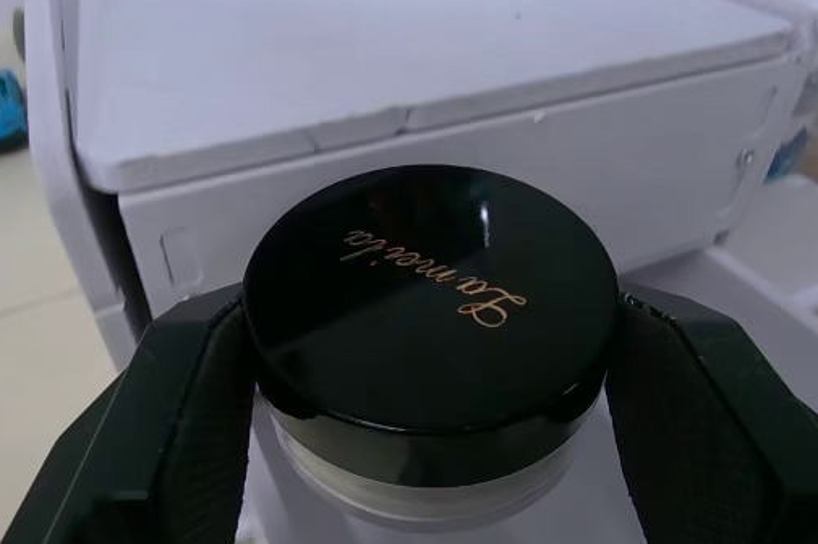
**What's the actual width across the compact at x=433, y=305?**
The compact at x=433, y=305 measures 44 mm across.

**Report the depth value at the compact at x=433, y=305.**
The z-distance from the camera to the compact at x=433, y=305 is 85 mm.

